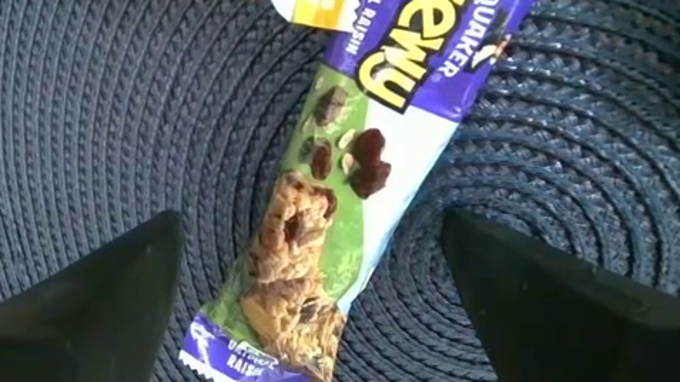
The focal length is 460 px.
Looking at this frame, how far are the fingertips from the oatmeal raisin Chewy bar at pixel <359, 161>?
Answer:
2.3 centimeters
